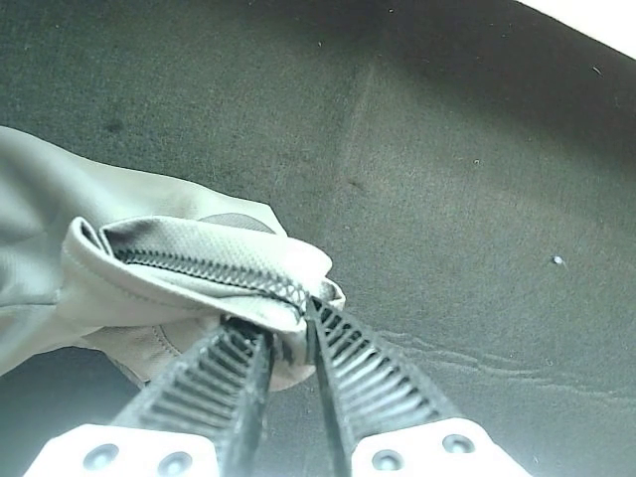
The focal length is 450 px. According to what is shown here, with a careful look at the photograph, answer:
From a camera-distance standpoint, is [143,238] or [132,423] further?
[143,238]

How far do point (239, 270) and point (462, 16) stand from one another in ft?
1.132

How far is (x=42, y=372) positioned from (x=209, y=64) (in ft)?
0.747

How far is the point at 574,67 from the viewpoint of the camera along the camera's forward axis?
39.9cm

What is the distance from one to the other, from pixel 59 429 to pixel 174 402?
243 millimetres

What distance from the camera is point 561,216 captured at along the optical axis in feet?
1.247

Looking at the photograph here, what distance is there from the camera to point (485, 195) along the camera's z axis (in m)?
0.365

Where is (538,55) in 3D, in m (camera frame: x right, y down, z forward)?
(0.194, -0.153, 0.391)

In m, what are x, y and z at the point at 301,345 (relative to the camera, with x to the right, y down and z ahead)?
(-0.003, 0.031, 0.122)

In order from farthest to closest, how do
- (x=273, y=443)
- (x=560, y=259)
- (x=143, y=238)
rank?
1. (x=560, y=259)
2. (x=273, y=443)
3. (x=143, y=238)

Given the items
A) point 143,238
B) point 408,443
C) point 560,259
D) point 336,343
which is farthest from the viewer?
point 560,259

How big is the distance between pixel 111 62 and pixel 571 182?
1.217 ft

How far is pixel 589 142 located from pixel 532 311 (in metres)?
0.159

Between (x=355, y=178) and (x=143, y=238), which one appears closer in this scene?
(x=143, y=238)

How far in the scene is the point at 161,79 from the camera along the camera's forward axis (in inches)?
12.20

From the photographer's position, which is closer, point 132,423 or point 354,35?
point 132,423

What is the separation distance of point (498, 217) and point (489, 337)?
0.314 ft

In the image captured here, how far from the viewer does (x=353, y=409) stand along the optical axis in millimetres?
88

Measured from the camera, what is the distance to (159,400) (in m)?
0.088

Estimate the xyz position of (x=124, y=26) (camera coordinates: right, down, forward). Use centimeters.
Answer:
(-12.8, -14.0, 30.7)

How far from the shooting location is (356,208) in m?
0.337

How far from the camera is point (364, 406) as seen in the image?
8.8 cm

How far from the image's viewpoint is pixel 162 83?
30.9 cm
